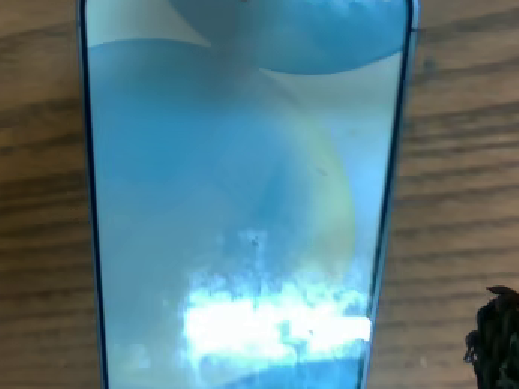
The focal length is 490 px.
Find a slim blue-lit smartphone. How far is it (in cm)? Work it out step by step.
Position in the image: (242, 188)
Edges: (90, 196), (390, 196)
Span in the image = 390 − 90 = 300 px
True span ≈ 7.4 cm
Depth = focal length × true span / span in the image = 490 × 7.4 / 300 = 12.1 cm
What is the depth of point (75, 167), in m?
0.130
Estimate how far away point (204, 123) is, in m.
0.115
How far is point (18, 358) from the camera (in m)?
0.151
